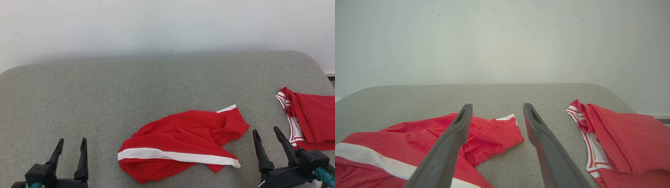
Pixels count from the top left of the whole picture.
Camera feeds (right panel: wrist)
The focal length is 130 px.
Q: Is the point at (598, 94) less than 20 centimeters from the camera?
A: no
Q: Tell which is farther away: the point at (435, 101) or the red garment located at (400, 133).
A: the point at (435, 101)
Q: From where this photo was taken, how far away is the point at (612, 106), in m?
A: 0.332 meters
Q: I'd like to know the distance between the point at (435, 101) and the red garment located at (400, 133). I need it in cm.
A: 15.5 centimeters
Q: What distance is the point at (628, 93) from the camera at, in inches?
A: 22.5 inches
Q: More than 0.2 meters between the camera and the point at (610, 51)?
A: yes
